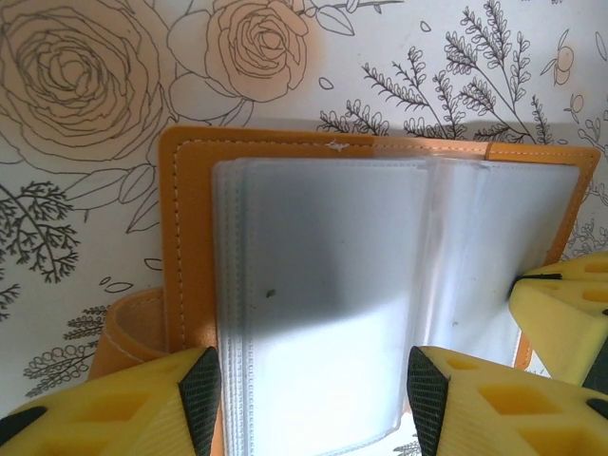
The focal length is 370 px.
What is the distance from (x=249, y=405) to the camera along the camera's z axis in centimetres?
10.6

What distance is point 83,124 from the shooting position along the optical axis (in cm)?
8.0

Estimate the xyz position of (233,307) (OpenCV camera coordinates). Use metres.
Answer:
(-0.019, 0.021, 0.096)

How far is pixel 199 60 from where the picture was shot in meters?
0.09

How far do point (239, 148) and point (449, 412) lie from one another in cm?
7.2

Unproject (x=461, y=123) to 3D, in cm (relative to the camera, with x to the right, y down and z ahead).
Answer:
(5.2, -3.6, 12.5)

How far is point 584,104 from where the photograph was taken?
150 mm

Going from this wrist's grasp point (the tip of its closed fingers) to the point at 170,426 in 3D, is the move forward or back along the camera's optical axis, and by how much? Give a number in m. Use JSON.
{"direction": "back", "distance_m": 0.030}

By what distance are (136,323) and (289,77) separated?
7.5 centimetres

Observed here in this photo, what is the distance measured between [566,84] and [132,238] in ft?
0.54

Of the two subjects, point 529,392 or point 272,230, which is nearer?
point 529,392

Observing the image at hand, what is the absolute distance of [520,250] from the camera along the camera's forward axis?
0.14 meters

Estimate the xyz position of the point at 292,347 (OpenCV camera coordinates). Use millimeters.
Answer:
(-4, 34, 105)

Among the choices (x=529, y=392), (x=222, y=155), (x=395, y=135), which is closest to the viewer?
(x=529, y=392)

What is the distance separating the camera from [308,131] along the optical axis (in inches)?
3.87

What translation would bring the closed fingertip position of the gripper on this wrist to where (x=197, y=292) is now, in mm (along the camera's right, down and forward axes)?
(-30, -18, 1)

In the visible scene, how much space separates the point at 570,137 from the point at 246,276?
146mm

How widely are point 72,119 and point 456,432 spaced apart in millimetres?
99

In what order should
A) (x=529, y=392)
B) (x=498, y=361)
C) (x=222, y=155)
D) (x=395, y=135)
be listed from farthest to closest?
(x=498, y=361) > (x=395, y=135) > (x=222, y=155) > (x=529, y=392)

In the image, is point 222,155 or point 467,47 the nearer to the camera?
point 222,155

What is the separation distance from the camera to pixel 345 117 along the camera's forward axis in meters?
0.11

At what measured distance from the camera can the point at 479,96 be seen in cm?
12.6

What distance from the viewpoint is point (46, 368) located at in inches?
3.50

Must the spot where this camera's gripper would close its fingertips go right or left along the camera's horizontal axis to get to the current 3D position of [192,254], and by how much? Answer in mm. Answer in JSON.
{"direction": "left", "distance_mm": 30}

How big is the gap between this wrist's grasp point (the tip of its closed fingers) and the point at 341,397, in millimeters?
32

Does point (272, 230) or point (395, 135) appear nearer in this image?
point (272, 230)

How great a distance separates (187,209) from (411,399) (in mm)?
73
